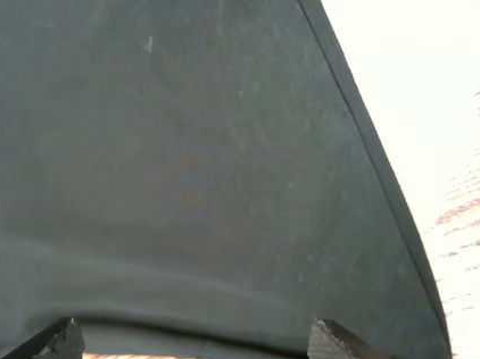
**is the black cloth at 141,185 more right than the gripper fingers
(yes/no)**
No

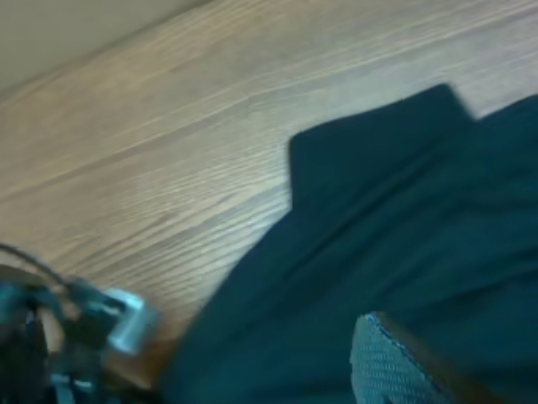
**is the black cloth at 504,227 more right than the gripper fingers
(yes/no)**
Yes

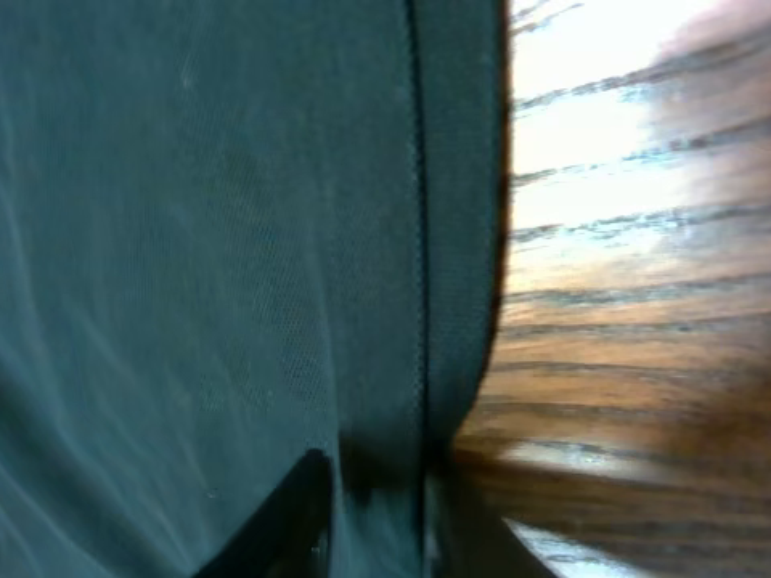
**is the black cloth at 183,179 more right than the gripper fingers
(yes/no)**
No

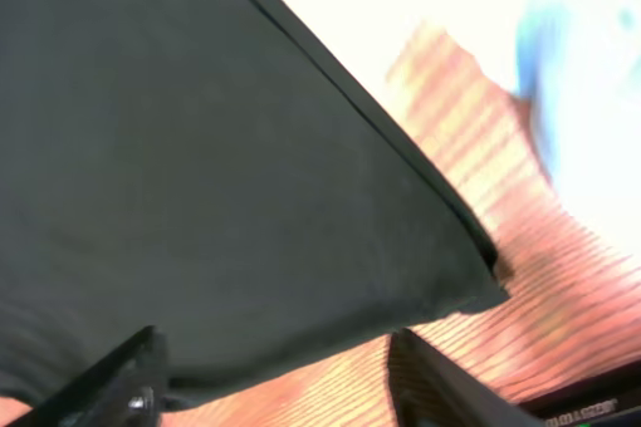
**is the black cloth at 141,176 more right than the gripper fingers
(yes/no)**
No

